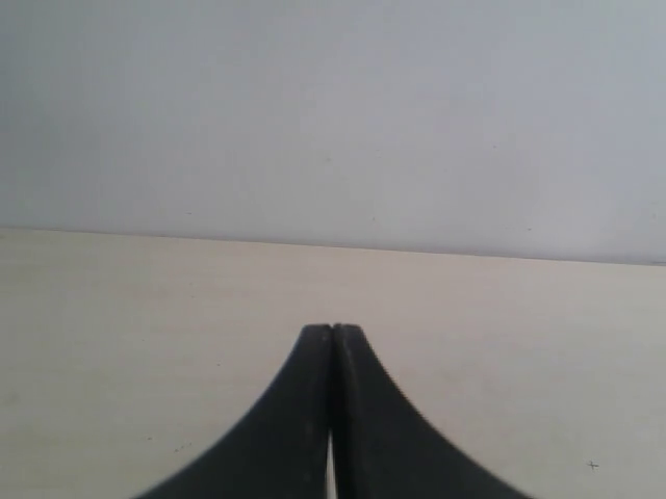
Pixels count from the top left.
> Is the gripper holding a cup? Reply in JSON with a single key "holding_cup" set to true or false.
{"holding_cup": false}
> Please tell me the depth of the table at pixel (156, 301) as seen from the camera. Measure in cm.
53.9
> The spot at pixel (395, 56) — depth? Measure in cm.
61.6
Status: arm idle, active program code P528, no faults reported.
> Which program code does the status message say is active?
The active program code is P528.
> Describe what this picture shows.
Two dark, pointed gripper fingers reach in from the bottom over a bare, pale tan surface, with a plain light grey wall behind it.
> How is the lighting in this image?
The lighting is soft and rather dim, with no harsh shadows.
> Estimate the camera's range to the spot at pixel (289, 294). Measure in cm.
57.8
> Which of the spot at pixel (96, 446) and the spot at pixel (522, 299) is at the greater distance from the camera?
spot at pixel (522, 299)
